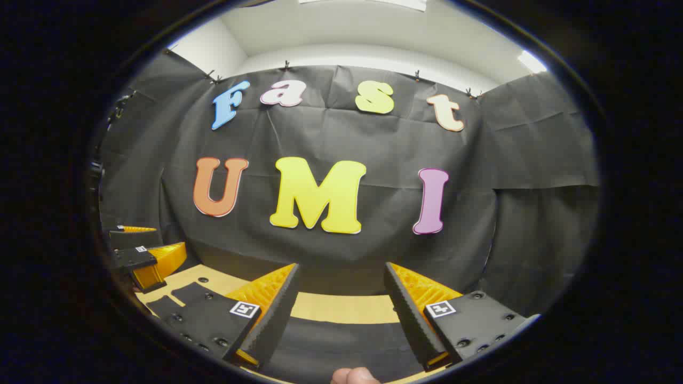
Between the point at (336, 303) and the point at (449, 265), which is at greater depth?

the point at (449, 265)

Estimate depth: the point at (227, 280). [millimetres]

576 mm

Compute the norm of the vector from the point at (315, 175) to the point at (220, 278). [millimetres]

730 mm

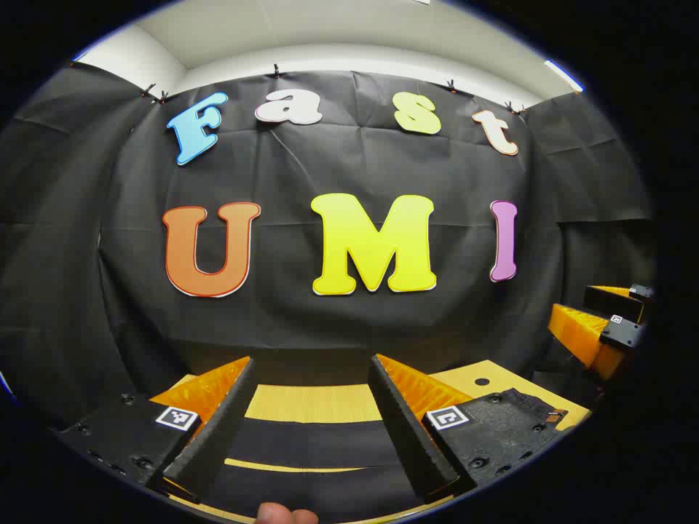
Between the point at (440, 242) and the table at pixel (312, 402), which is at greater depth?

the point at (440, 242)

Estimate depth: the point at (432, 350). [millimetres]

703 mm

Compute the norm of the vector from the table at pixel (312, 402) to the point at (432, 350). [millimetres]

429 mm

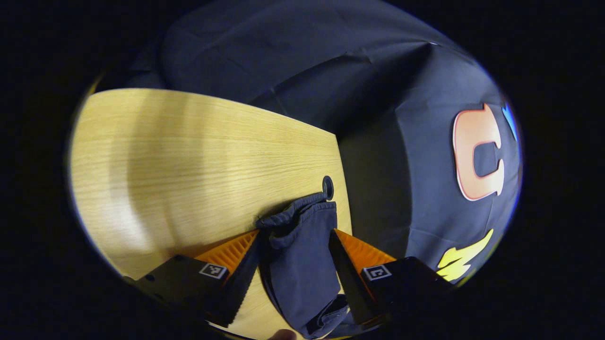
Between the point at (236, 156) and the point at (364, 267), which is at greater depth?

the point at (236, 156)

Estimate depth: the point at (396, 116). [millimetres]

296 mm

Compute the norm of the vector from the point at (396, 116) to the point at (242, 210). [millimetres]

391 mm

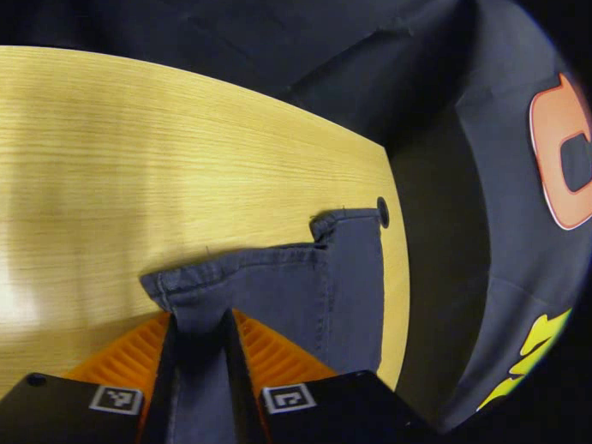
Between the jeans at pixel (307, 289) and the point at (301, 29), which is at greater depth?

the point at (301, 29)

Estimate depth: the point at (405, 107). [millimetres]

541 mm

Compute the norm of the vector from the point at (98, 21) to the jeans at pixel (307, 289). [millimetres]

708 mm

